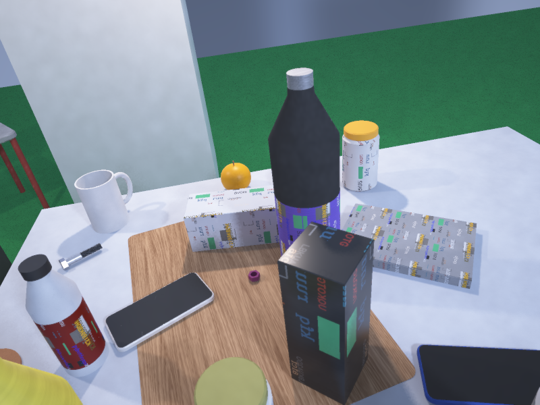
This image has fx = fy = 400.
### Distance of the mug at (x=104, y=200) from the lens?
around 731 mm

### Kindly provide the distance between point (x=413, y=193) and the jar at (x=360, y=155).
around 133 mm

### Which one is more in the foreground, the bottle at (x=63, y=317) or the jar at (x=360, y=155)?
the bottle

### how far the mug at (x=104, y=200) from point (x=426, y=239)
around 565 mm

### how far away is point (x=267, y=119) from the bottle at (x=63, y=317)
around 2556 mm

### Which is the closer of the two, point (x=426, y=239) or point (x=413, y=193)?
point (x=426, y=239)

